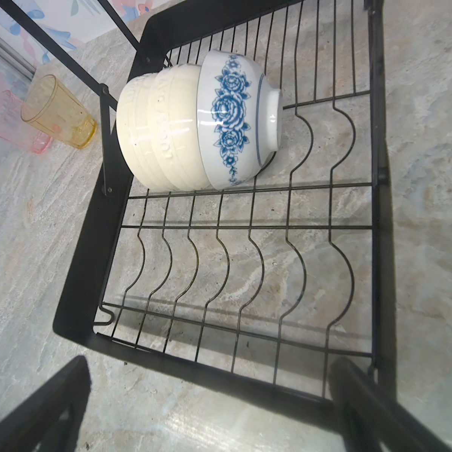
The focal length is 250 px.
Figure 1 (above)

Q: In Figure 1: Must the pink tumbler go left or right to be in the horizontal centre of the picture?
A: right
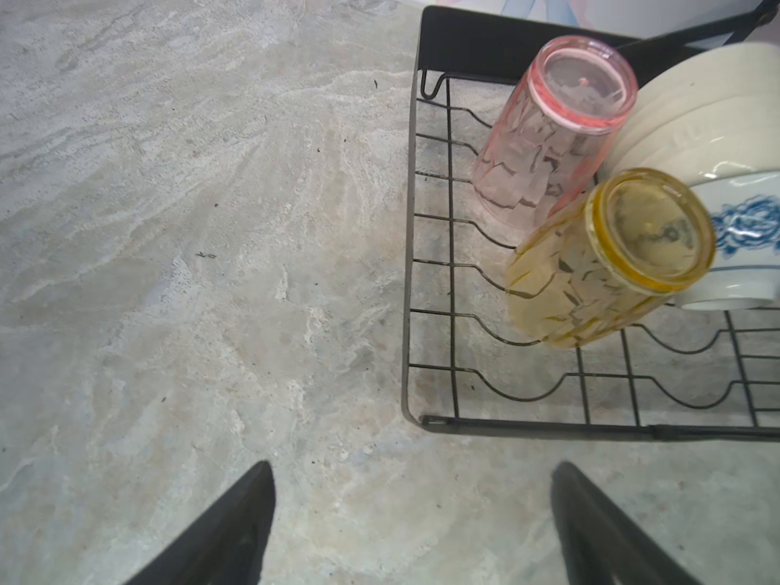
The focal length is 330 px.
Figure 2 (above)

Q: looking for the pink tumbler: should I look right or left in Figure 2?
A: right
